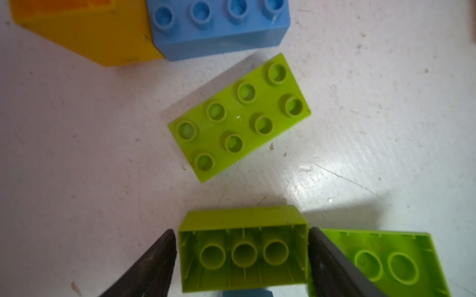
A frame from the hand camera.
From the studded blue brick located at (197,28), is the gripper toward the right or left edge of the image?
right
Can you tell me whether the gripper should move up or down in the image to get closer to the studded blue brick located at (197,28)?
up
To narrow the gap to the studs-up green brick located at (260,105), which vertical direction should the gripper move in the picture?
up
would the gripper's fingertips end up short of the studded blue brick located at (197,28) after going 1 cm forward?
yes
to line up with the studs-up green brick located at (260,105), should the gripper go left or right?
right
